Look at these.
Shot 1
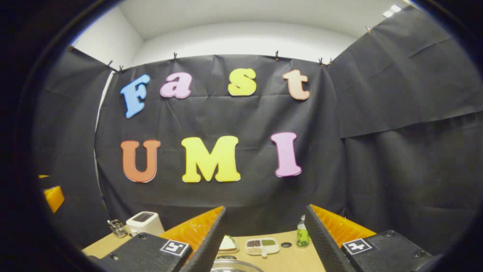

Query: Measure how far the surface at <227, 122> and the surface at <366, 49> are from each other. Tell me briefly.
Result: About 107.5 centimetres.
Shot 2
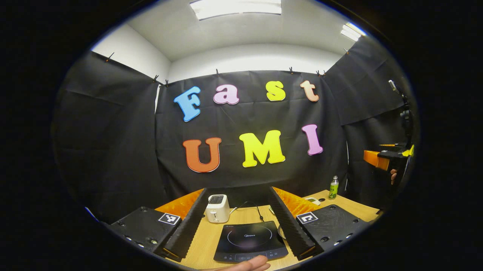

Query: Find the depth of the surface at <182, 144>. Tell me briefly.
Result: The surface at <182, 144> sits about 84.6 centimetres away.
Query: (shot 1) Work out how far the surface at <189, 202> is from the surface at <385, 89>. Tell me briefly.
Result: Roughly 135.6 centimetres.
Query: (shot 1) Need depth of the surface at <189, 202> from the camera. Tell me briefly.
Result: About 85.6 centimetres from the camera.
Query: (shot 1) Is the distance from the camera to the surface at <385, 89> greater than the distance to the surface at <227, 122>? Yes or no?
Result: no
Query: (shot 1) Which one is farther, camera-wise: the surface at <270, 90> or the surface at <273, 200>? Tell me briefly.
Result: The surface at <270, 90> lies farther out.
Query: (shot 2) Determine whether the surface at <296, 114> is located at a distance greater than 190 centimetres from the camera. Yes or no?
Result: no
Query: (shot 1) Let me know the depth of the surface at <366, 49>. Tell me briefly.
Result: That's 58.0 centimetres.
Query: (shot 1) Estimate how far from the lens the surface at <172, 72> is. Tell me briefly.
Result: About 101.1 centimetres.
